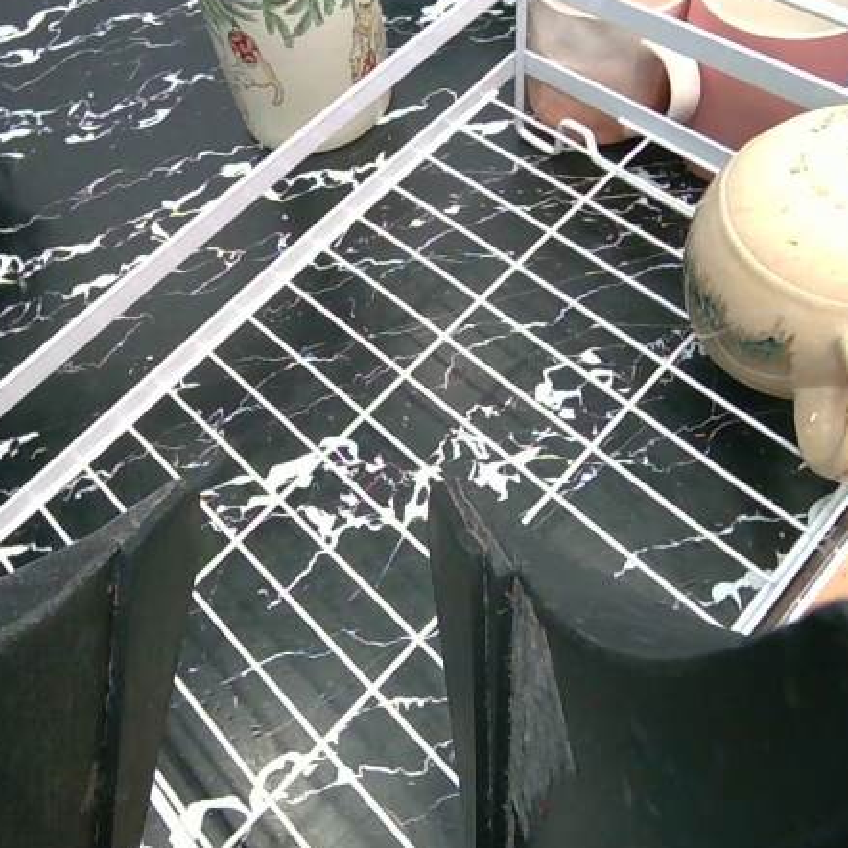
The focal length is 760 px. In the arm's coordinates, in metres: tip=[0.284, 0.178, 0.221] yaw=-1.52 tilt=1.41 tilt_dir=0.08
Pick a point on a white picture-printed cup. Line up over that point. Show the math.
White picture-printed cup: at (292, 47)
Spot straight below the gripper: (409, 683)
Gap right in the picture ≈ -0.043 m
Gap up in the picture ≈ 0.322 m
Picture right, in the arm's axes = (cos(yaw), sin(yaw)) = (cos(-1.52), sin(-1.52)) = (0.051, -0.999)
Picture up, in the arm's axes = (-sin(yaw), cos(yaw)) = (0.999, 0.051)
Move = gap right × picture right + gap up × picture up = -0.043 × (0.051, -0.999) + 0.322 × (0.999, 0.051) = (0.319, 0.059) m
Target = tip + move = (0.284, 0.178) + (0.319, 0.059) = (0.603, 0.237) m
Length of the move = √(0.319² + 0.059²) = 0.324 m
Already lined up (within 0.02 m)? 0.324 ≥ 0.02, so no
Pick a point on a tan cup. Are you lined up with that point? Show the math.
Tan cup: at (599, 50)
Spot straight below the gripper: (409, 683)
Gap right in the picture ≈ 0.117 m
Gap up in the picture ≈ 0.287 m
Picture right, in the arm's axes = (cos(yaw), sin(yaw)) = (cos(-1.52), sin(-1.52)) = (0.051, -0.999)
Picture up, in the arm's axes = (-sin(yaw), cos(yaw)) = (0.999, 0.051)
Move = gap right × picture right + gap up × picture up = 0.117 × (0.051, -0.999) + 0.287 × (0.999, 0.051) = (0.293, -0.102) m
Target = tip + move = (0.284, 0.178) + (0.293, -0.102) = (0.577, 0.076) m
Length of the move = √(0.293² + (-0.102)²) = 0.310 m
Lined up (within 0.02 m)? 0.310 ≥ 0.02, so no
